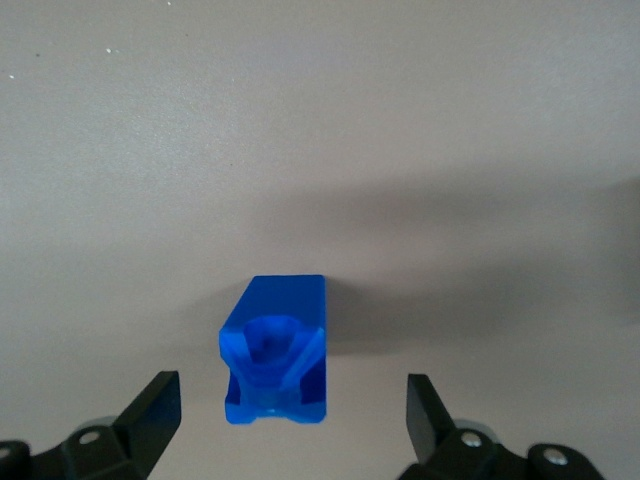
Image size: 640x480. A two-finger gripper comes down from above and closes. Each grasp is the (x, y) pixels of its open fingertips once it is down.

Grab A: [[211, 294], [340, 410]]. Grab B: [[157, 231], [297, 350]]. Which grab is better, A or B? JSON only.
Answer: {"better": "A", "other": "finger_hits_object"}

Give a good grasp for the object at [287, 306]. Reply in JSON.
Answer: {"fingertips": [[208, 354], [349, 352]]}

